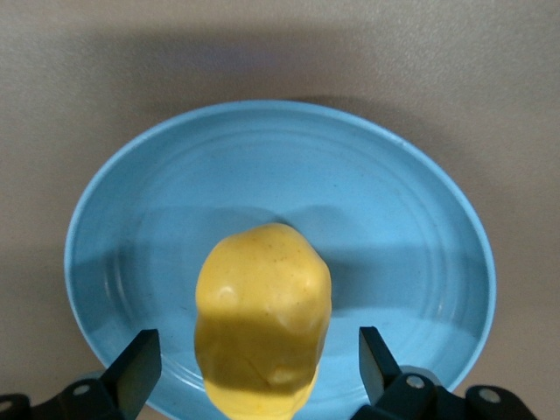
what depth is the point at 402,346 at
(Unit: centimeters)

17.6 centimeters

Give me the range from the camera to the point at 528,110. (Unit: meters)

0.135 meters

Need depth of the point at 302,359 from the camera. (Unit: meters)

0.129 meters

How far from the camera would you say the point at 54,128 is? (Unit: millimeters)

156 millimeters

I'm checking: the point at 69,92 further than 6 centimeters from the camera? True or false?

true

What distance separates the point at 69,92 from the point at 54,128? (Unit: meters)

0.020 meters

